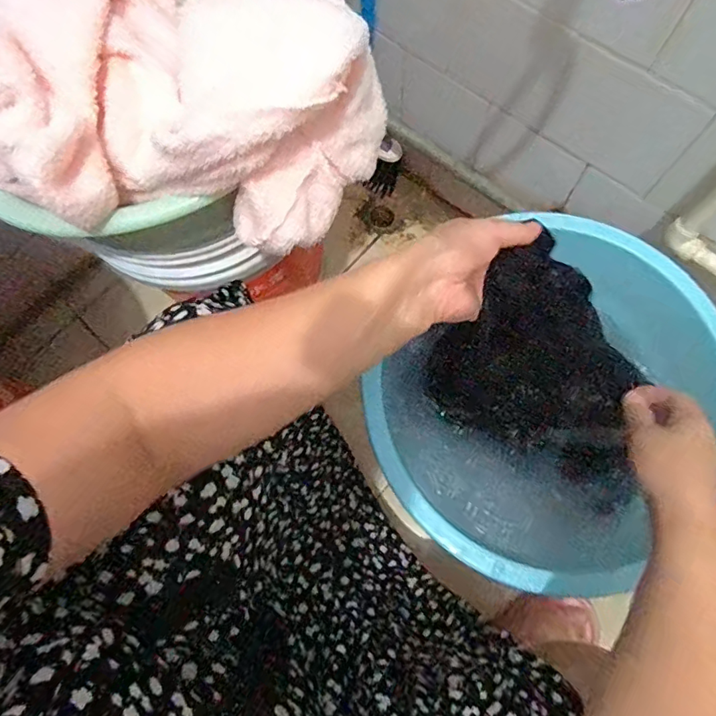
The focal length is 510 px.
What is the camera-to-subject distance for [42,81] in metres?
0.337

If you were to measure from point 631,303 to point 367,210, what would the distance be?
0.559 meters

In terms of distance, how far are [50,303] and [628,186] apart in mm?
855

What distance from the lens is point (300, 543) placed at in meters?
0.535

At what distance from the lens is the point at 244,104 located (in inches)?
12.53

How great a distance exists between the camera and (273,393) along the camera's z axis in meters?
0.320

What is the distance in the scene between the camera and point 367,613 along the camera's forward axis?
21.64 inches

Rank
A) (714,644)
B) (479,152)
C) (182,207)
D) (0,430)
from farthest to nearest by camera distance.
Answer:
(479,152)
(182,207)
(714,644)
(0,430)

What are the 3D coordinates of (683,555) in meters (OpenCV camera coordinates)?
(0.194, 0.115, 0.316)

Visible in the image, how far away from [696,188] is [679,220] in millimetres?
43

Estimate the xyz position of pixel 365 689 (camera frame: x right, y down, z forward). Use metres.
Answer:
(0.007, 0.274, 0.464)

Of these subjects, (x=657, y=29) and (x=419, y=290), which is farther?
(x=657, y=29)

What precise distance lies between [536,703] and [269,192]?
0.409m

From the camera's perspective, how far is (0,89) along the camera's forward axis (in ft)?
1.061

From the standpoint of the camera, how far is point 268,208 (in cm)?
39.4

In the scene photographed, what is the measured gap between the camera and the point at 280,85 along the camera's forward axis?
1.041ft

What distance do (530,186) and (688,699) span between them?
0.598 m

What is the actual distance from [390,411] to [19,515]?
12.48 inches

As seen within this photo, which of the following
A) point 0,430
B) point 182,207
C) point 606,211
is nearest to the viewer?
point 0,430

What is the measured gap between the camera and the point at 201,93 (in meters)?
0.332

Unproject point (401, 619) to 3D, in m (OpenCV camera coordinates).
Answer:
(0.045, 0.264, 0.558)

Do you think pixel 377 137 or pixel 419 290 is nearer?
pixel 419 290
